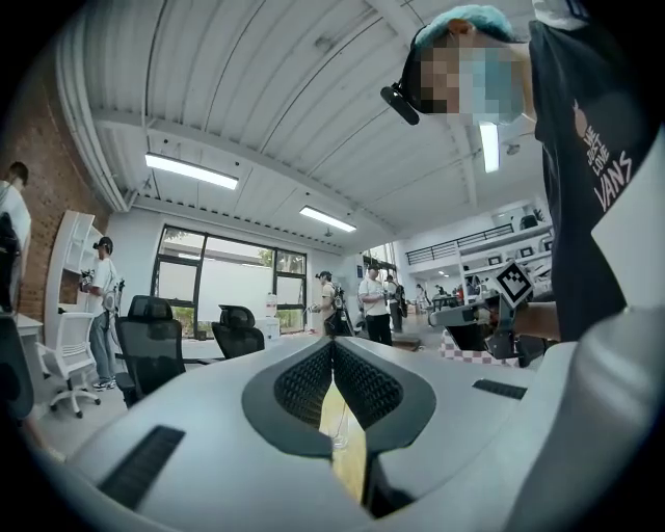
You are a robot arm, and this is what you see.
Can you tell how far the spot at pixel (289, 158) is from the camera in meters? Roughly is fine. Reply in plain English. I'd estimate 1.9 m.
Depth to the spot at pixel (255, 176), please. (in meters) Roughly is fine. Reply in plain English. The camera is 2.1 m from the spot at pixel (255, 176).
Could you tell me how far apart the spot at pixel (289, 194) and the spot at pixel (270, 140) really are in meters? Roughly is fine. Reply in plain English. I'd say 1.1 m.
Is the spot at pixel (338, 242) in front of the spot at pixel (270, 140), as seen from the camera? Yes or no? no
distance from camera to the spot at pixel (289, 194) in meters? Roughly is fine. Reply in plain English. It's about 2.7 m away.
